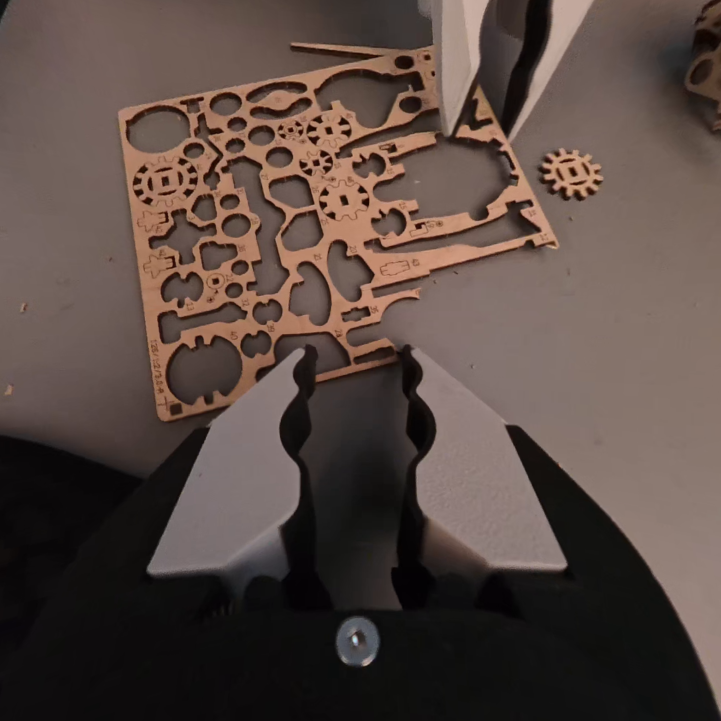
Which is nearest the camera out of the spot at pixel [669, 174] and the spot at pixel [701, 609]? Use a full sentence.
Weighing the spot at pixel [669, 174] against the spot at pixel [701, 609] for camera distance, the nearer is the spot at pixel [701, 609].

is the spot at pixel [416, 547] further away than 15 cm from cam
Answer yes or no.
No.

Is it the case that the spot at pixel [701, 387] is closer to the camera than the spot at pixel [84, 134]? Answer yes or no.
Yes.

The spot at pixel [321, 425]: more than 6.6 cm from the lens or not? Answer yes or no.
Yes.

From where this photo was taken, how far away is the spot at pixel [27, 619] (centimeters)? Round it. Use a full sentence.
As far as I can tell, the spot at pixel [27, 619] is 11 cm from the camera.

